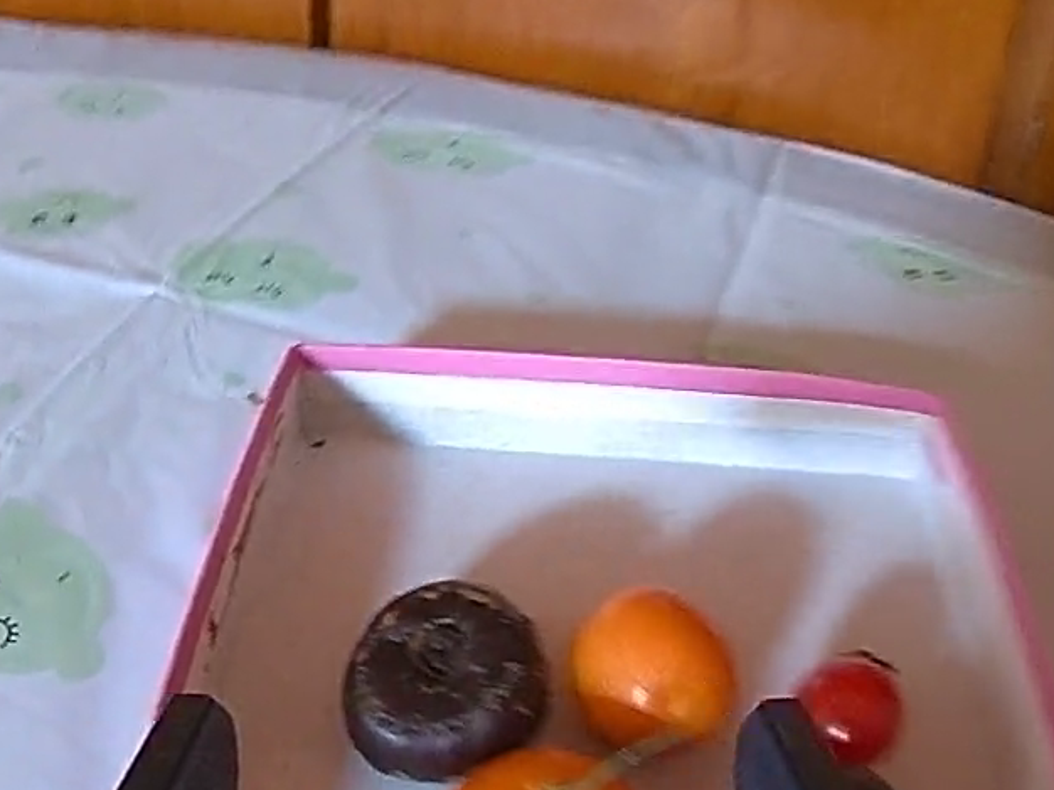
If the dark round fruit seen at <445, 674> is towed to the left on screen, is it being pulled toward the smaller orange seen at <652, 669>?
No.
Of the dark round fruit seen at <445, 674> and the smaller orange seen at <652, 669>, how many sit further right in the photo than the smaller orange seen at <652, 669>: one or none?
None.
